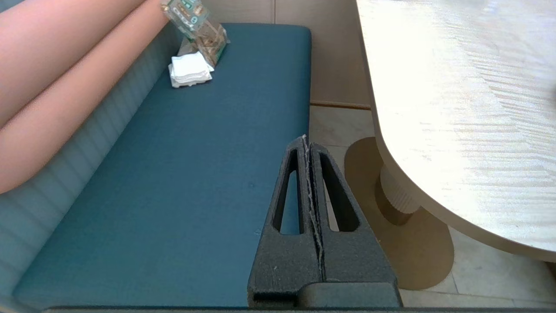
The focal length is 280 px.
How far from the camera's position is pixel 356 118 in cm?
161.8

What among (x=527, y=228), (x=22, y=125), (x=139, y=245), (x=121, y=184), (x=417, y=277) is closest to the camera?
(x=527, y=228)

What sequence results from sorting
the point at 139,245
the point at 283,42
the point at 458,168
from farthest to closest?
the point at 283,42 > the point at 139,245 > the point at 458,168

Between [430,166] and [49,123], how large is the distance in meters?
0.640

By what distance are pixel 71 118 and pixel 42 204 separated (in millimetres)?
184

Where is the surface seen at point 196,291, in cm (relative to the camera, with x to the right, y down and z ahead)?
(-15.1, 24.9, 51.7)

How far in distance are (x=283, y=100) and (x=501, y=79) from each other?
583 mm

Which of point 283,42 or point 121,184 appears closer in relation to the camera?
point 121,184

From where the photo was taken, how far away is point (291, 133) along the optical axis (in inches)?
31.97

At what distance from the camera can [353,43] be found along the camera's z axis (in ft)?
4.650

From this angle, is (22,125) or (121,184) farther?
(121,184)

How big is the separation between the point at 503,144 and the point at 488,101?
0.313 ft

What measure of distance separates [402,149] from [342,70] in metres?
1.294

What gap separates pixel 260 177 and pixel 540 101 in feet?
1.780

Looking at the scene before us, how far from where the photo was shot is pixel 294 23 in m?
1.389

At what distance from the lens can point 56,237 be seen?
589 mm

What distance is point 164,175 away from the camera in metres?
0.704

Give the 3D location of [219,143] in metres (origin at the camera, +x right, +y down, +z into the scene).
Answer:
(-0.161, -0.036, 0.783)

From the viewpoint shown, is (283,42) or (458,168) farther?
(283,42)

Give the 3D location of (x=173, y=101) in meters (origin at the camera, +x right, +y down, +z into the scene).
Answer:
(-0.335, -0.178, 0.913)

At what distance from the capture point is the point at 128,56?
0.741 m

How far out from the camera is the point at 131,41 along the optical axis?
0.751 meters

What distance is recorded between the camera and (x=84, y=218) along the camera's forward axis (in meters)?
0.620
